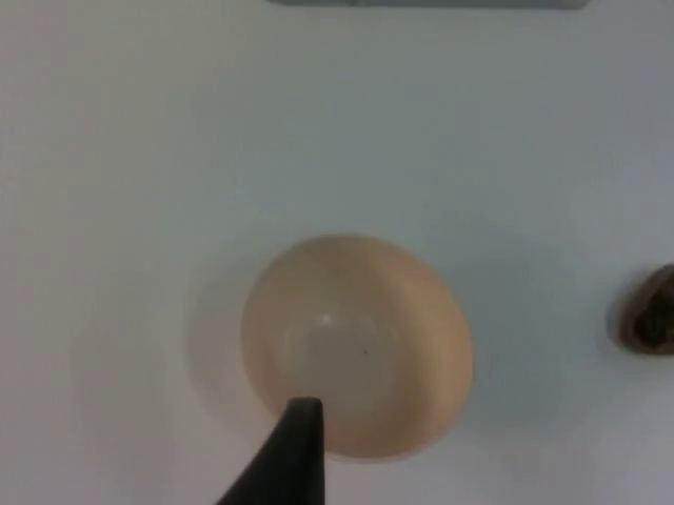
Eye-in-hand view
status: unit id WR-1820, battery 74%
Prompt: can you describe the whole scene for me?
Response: a beige, peach-toned bowl sits on a plain pale surface, seen from above. a dark pointed shape pokes in from the bottom edge, and a small brown object with a dark middle is partly cut off at the right. there's also a strip of something grey along the top edge.

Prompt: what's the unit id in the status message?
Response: the unit id is WR-1820.

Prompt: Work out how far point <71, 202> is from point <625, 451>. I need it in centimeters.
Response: I'd say 43.6 cm.

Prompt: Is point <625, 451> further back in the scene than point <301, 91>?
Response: nope

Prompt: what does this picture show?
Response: it's a top-down view of a light-coloured surface with a beige bowl on it, a dark shape at the bottom edge and a small brown object at the right.

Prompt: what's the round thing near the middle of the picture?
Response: a beige bowl

